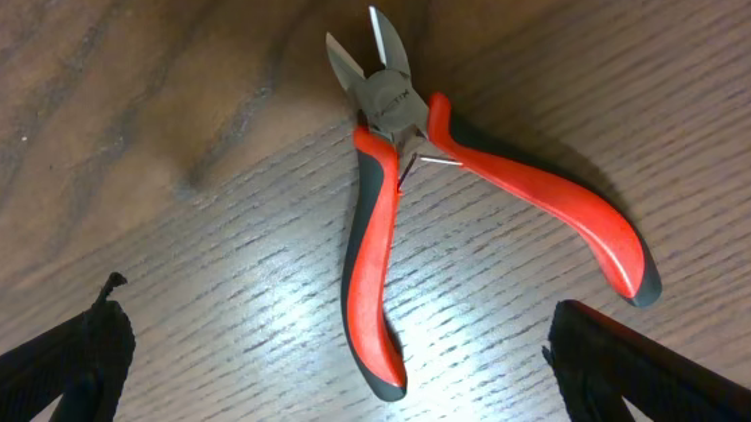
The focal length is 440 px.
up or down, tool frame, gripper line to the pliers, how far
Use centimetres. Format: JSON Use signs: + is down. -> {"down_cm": -4.0}
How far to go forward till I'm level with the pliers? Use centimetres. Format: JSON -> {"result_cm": 3.1}
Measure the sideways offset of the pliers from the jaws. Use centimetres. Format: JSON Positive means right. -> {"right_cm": 1.6}
